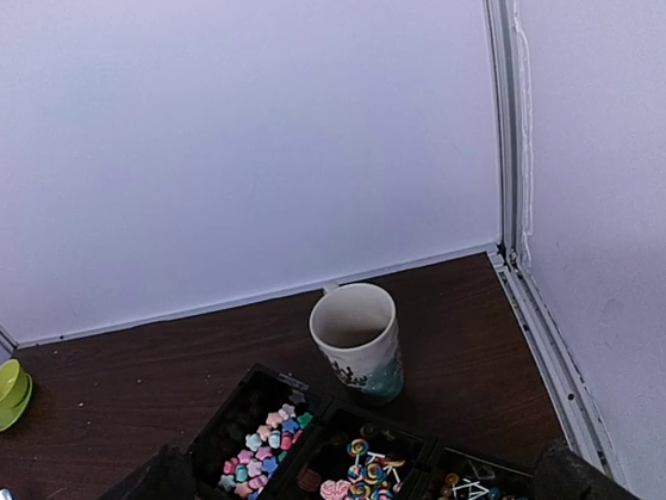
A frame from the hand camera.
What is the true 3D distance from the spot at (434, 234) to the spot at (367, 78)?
I'd say 275 mm.
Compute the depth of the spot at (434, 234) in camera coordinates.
The depth is 639 mm.
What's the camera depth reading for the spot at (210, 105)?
Roughly 505 mm from the viewpoint.
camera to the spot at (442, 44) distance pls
The depth is 458 mm.
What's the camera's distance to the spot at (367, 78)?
The spot at (367, 78) sits about 487 mm away.
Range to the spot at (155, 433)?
Maybe 522 mm.
